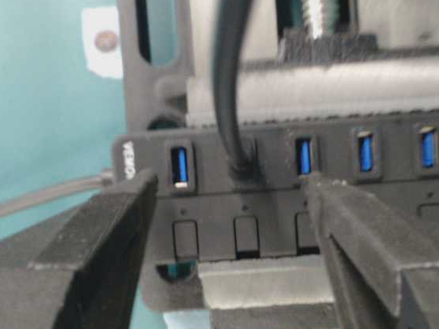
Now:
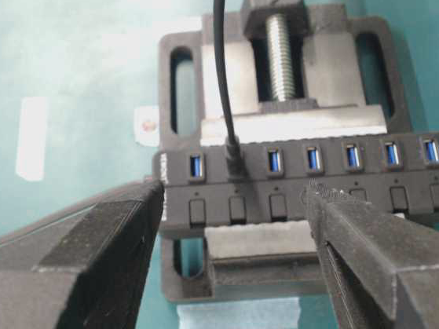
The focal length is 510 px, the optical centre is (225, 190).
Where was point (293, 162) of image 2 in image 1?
[334, 159]
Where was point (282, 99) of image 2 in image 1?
[318, 30]
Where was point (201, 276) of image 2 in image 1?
[193, 282]
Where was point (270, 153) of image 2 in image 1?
[299, 142]
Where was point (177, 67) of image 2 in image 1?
out of view
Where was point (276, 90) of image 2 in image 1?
[309, 13]
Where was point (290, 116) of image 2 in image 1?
[332, 72]
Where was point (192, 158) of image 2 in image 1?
[175, 150]
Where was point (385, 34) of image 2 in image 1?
out of view
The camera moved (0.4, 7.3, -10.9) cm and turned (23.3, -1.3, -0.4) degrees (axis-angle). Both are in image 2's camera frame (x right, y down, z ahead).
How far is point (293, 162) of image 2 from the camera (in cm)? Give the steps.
Same point in image 1: (334, 159)
Lens distortion: small
With the camera's turn undone = (334, 159) rotated by (-23.3, 1.3, 0.4) degrees = (353, 375)
Disparity in y = 375 − 162 = 213 px
Pixels from centre = 375 − 190 = 185 px
Depth = (focal length × move down − pixels from centre × move ahead) / disparity = (510 × 7.3 − 185 × (-10.9)) / 213 = (3723 − (-2016.5)) / 213 = 5739.5 / 213 = 26.9 cm
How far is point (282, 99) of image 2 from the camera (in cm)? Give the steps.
Same point in image 1: (318, 30)
Lens distortion: small
With the camera's turn undone = (318, 30) rotated by (-23.3, 1.3, 0.4) degrees = (326, 243)
Disparity in y = 243 − 99 = 144 px
Pixels from centre = 243 − 190 = 53 px
Depth = (focal length × move down − pixels from centre × move ahead) / disparity = (510 × 7.3 − 53 × (-10.9)) / 144 = (3723 − (-577.7)) / 144 = 4300.7 / 144 = 29.9 cm
